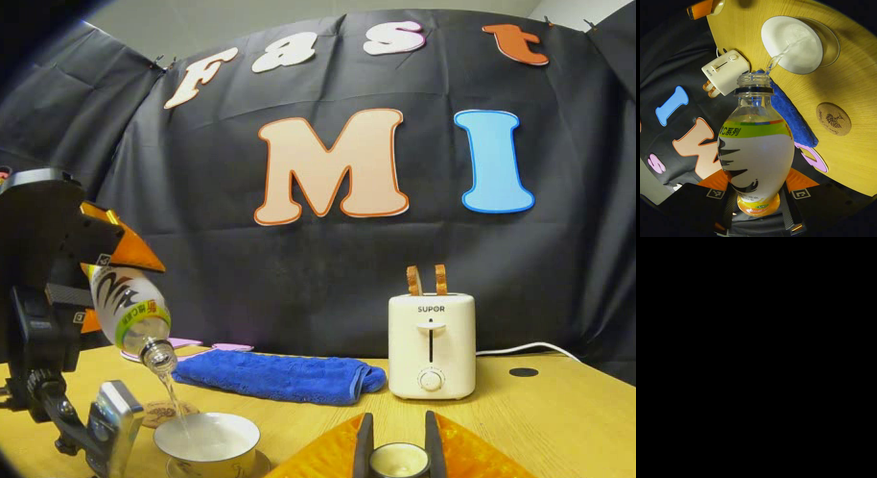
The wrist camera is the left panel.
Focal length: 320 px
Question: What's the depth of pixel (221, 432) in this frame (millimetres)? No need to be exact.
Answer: 204 mm

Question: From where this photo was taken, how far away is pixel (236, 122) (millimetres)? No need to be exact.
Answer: 912 mm

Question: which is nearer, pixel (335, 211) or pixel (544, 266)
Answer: pixel (544, 266)

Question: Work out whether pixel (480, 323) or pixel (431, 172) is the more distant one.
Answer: pixel (431, 172)

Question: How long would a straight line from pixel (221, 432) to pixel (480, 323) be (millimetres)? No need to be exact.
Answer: 575 mm

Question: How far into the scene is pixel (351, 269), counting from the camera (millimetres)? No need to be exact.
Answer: 726 mm

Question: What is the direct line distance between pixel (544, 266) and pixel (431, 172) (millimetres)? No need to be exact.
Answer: 354 mm

